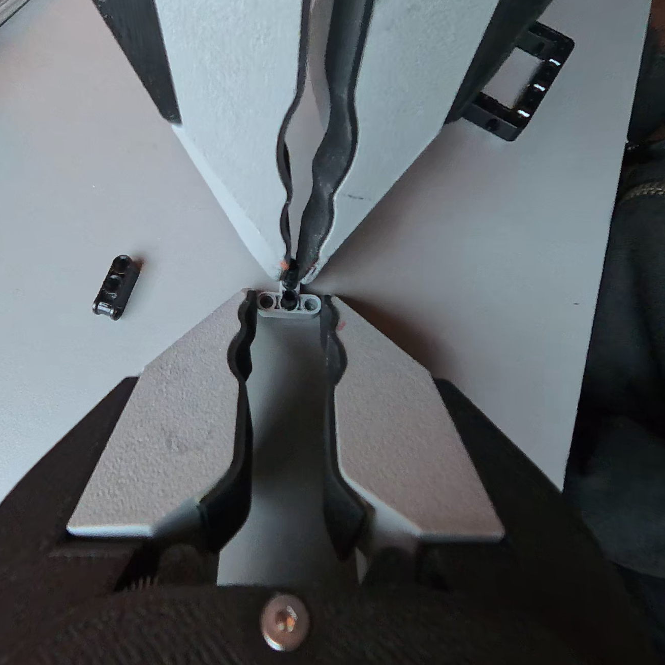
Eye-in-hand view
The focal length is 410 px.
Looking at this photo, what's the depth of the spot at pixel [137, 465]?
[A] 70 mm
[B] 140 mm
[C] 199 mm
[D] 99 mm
A

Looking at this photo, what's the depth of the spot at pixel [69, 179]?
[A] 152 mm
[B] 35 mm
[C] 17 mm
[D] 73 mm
A

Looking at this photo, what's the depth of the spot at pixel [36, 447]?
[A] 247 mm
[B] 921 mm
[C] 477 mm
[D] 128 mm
D

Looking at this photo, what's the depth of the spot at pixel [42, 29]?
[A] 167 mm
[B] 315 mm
A

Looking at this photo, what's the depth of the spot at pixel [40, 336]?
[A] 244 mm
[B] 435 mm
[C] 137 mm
C

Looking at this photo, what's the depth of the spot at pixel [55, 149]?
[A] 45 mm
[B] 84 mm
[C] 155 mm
C

